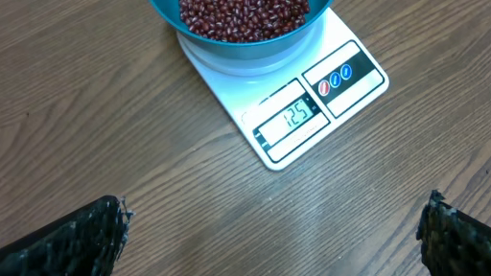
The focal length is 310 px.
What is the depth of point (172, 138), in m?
0.307
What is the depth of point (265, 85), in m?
0.303
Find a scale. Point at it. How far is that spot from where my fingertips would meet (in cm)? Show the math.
Where the fingertips would meet: pixel (272, 214), depth ≈ 9.5 cm
Scale: pixel (290, 94), depth ≈ 30.3 cm
Ahead = object depth - fingertip depth = 30.3 - 9.5 = 20.8 cm
Right of the fingertips ≈ 1.5 cm
Down from the fingertips ≈ -4.4 cm
Total distance = sqrt(ahead^2 + right^2 + down^2) = sqrt(20.8^2 + 1.5^2 + (-4.4)^2) = 21.3 cm
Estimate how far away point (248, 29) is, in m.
0.288
